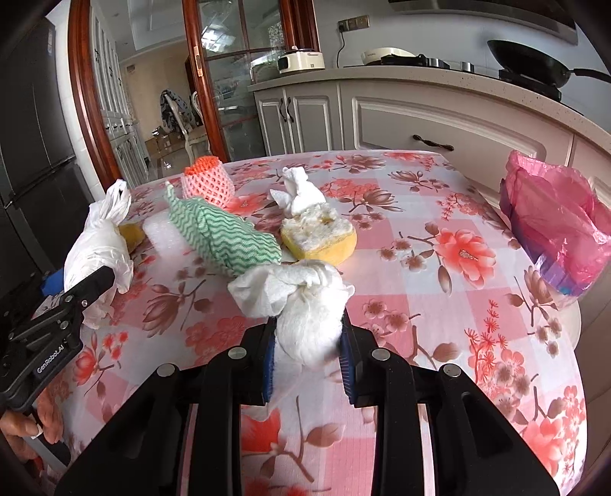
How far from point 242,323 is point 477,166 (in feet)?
1.983

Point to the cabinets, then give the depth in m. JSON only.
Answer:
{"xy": [439, 115], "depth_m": 0.458}

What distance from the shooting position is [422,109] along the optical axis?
1.608 feet

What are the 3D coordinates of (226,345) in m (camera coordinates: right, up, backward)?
(-0.063, -0.073, -0.167)

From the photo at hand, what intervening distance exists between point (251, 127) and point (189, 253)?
1532mm

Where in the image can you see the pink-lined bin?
(554,225)

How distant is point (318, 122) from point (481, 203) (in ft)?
2.598

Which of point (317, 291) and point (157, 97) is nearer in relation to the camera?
point (317, 291)

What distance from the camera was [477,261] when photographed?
0.194 metres

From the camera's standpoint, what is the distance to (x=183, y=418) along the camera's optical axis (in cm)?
5.3

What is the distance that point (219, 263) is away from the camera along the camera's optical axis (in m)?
0.198

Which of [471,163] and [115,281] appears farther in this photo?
[471,163]

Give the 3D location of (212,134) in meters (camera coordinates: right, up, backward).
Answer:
(-0.603, 0.749, -1.279)

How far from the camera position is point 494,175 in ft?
1.348

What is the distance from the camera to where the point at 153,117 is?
12.796 ft

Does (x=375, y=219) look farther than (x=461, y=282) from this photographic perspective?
Yes

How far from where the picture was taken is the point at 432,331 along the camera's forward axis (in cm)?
15.2

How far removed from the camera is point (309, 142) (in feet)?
3.306

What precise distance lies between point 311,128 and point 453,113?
652 mm
